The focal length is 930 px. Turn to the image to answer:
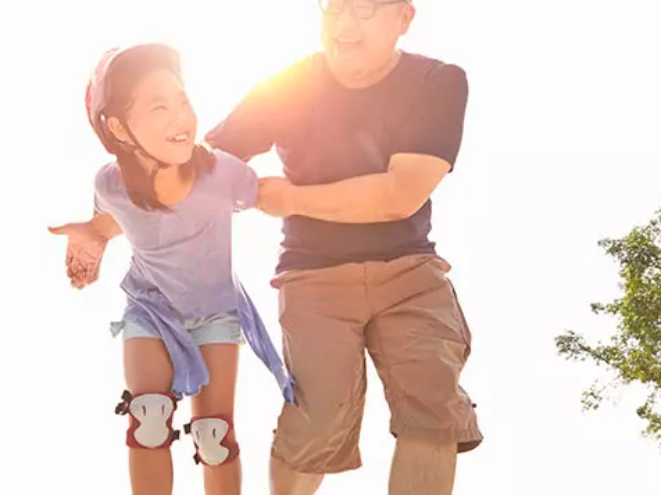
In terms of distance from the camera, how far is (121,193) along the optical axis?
3649 mm

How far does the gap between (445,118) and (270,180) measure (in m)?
0.76

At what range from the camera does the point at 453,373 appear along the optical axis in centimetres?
382

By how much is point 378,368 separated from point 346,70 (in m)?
1.28

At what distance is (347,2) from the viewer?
3.77m

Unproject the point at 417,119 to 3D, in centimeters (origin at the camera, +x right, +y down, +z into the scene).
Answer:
(35, -52, 379)

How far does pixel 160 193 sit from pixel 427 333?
1223 mm

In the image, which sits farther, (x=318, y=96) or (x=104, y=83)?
(x=318, y=96)

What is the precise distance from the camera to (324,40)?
394 centimetres

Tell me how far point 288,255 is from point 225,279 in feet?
1.31

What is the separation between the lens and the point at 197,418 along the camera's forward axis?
3.68 meters

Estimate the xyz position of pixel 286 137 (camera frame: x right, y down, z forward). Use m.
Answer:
(-0.19, -0.48, 4.06)

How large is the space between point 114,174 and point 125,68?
1.54 feet

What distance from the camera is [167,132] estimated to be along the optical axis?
340 cm

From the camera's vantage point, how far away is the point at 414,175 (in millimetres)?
3585

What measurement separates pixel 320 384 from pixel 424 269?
653mm

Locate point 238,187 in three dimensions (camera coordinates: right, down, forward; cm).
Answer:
(-36, -23, 363)

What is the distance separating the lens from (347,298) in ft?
12.9

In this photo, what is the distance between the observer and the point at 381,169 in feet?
12.8
